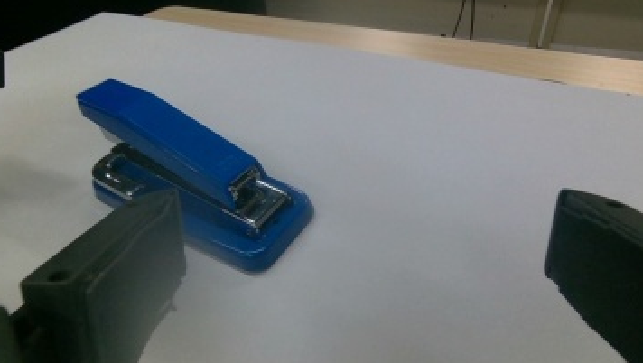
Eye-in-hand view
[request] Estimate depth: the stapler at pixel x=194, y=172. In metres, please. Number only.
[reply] 0.180
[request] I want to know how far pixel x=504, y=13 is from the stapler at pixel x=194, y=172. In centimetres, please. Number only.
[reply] 135.6
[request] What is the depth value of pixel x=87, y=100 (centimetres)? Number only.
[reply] 20.5
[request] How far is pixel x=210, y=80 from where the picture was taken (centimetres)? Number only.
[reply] 33.6
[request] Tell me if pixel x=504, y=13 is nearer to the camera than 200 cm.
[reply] Yes
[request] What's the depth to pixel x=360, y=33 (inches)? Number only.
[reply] 17.1
